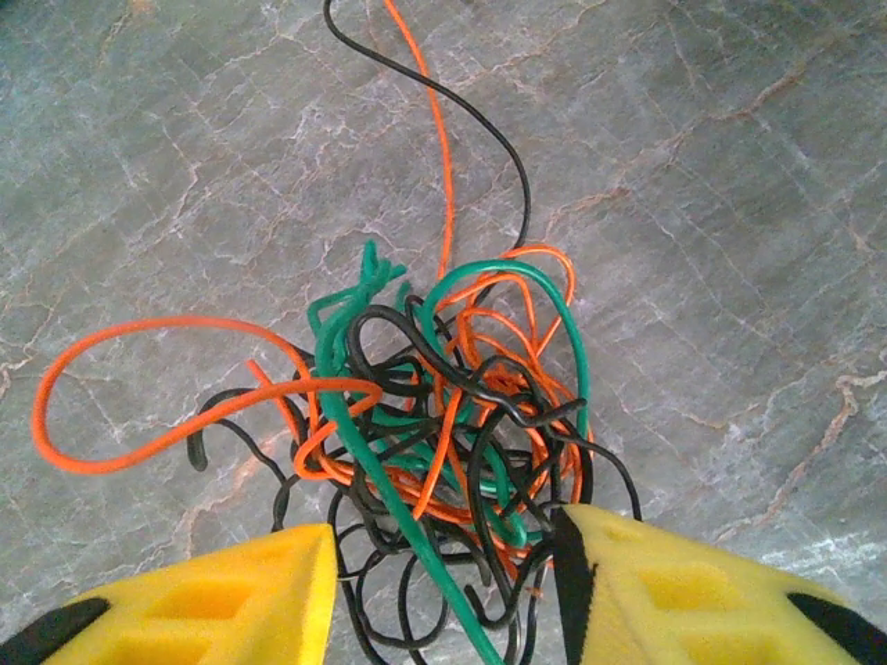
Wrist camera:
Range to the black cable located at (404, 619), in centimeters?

17.1 centimeters

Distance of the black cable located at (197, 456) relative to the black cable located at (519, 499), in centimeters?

11.3 centimeters

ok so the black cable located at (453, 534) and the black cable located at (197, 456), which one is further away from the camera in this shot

the black cable located at (197, 456)

